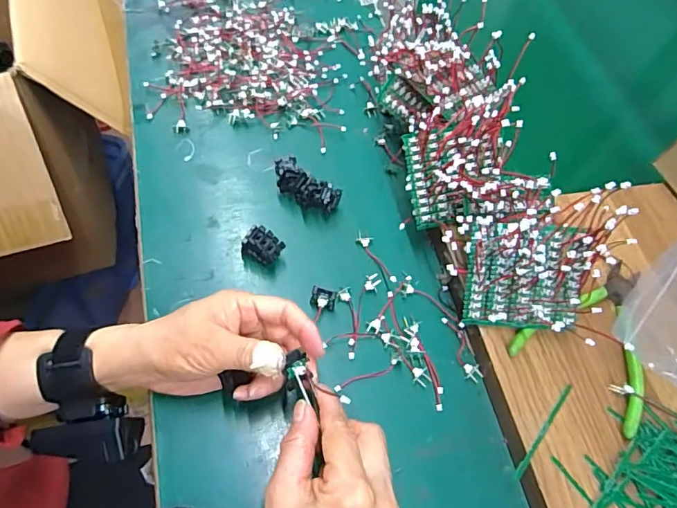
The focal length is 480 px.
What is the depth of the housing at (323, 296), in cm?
40.1
